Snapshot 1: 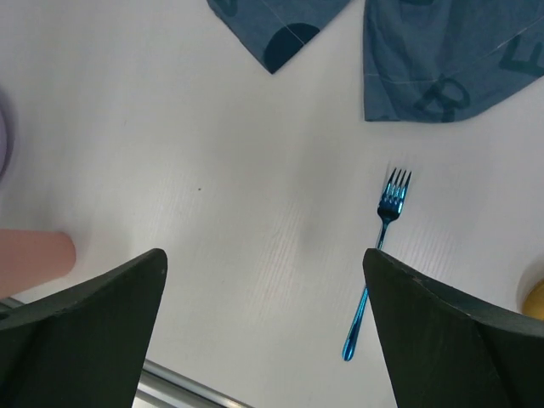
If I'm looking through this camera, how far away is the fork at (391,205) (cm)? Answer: Somewhere near 35.5 centimeters.
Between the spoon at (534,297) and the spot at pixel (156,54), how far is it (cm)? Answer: Roughly 49.1 centimeters.
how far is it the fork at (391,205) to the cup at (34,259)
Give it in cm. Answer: Estimated: 39.7 centimeters.
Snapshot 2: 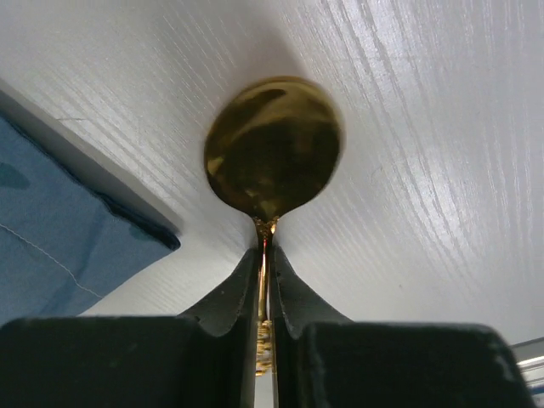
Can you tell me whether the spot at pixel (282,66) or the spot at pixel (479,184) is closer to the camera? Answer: The spot at pixel (282,66).
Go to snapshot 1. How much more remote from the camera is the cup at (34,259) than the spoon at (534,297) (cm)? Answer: The gap is 5.4 centimeters.
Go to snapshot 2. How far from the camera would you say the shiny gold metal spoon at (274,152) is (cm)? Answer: It's roughly 10.6 centimeters from the lens.
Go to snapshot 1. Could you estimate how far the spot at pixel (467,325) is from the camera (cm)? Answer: It's 7.2 centimeters away.
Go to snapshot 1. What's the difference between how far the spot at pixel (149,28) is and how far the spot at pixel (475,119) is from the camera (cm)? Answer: 7.6 centimeters farther.
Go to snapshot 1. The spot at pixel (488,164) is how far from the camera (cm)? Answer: I'd estimate 33.8 centimeters.
